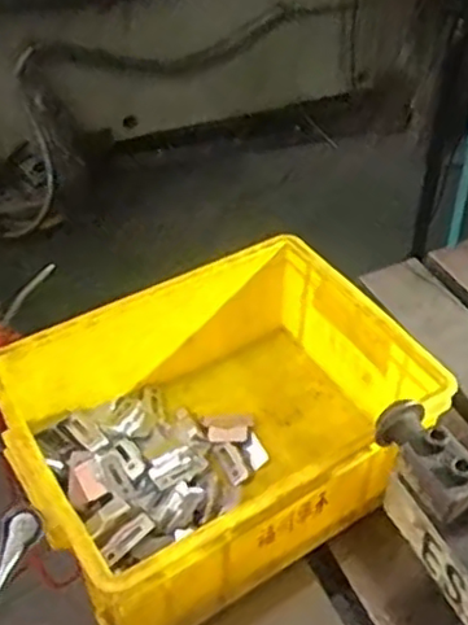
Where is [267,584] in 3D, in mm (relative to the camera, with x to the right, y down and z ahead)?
(30, 230, 672)

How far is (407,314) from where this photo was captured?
941mm

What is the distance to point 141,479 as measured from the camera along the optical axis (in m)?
0.694

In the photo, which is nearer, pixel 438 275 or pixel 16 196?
pixel 438 275

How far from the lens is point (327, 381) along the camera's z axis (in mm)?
828

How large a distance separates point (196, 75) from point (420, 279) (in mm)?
2069

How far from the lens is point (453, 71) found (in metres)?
2.015

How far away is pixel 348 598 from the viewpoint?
697 mm

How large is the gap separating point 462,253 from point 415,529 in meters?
0.522

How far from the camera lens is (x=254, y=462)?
752 millimetres

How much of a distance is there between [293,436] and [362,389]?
0.274 ft

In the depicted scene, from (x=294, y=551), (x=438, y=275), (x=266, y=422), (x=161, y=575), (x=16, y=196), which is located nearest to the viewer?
(x=161, y=575)

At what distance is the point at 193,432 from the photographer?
0.749 m

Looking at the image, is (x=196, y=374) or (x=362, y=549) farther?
(x=196, y=374)

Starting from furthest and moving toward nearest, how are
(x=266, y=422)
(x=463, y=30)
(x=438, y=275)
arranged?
1. (x=463, y=30)
2. (x=438, y=275)
3. (x=266, y=422)

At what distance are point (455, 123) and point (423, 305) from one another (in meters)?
1.353

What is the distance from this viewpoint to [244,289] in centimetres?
82.6

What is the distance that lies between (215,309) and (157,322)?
7.0 centimetres

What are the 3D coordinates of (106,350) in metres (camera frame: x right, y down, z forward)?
(-0.122, 0.036, 0.756)

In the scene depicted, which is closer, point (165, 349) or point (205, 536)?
point (205, 536)

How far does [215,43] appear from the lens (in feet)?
8.856

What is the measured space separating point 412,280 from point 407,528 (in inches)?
17.44

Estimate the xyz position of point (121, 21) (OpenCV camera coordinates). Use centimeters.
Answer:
(-38.0, -97.7, 252.2)
